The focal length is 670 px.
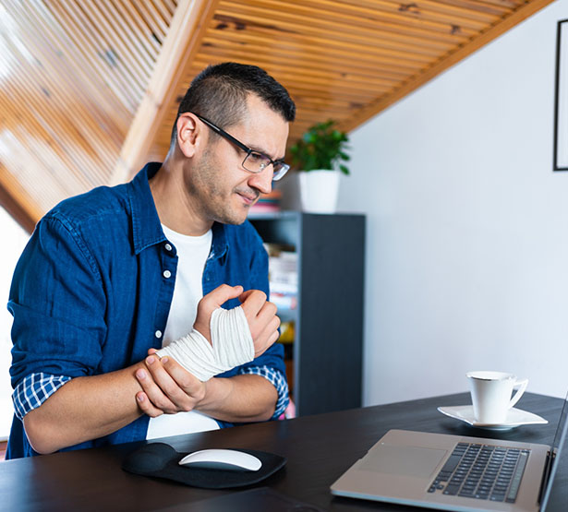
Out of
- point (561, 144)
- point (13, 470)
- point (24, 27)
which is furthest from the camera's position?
point (24, 27)

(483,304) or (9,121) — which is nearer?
(483,304)

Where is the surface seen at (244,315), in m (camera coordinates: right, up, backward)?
(-0.07, -0.11, -1.26)

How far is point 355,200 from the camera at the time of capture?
3.50 m

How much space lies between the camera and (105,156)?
3.99 m

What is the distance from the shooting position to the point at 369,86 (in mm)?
3139

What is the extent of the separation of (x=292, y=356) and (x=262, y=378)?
2.24 meters

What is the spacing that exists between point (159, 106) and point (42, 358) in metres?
1.94

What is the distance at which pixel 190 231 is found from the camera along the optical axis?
1576 millimetres

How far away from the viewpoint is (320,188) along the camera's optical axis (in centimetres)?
324

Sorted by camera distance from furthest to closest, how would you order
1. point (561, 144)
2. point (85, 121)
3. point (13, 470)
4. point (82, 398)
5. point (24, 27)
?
point (85, 121) → point (24, 27) → point (561, 144) → point (82, 398) → point (13, 470)

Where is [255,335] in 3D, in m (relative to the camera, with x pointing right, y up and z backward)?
(-0.05, -0.15, -1.27)

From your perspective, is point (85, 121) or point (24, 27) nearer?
point (24, 27)

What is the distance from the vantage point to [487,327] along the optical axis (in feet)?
9.16

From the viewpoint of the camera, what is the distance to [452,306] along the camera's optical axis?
2.96 m

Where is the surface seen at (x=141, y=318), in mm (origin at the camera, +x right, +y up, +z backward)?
(-305, -135, -1439)

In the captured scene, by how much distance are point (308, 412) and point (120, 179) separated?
66.6 inches

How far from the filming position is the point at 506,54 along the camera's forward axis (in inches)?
107

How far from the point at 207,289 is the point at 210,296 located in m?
0.32

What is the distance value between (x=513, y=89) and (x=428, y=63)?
46 centimetres

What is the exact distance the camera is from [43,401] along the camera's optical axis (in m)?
1.21

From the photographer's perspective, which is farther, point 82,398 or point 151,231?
point 151,231

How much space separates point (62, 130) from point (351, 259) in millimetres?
2031
